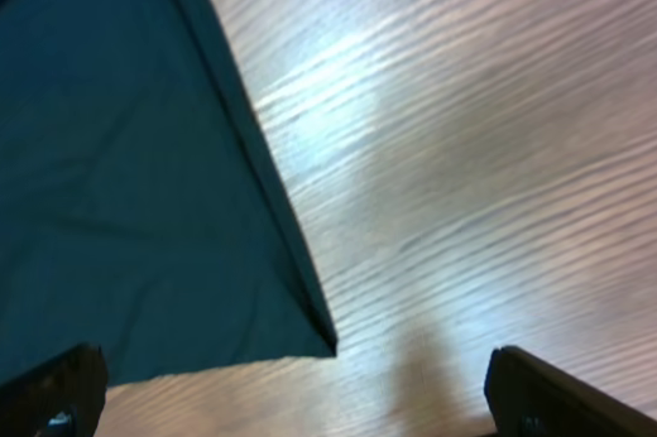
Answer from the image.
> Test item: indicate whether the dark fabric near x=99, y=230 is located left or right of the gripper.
Looks like left.
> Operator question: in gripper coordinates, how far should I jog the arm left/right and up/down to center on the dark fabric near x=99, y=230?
Shift 19.7 cm left and 11.0 cm down.
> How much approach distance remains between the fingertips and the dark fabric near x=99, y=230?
Approximately 28.9 cm.
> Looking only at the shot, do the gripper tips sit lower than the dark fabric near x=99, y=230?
Yes.
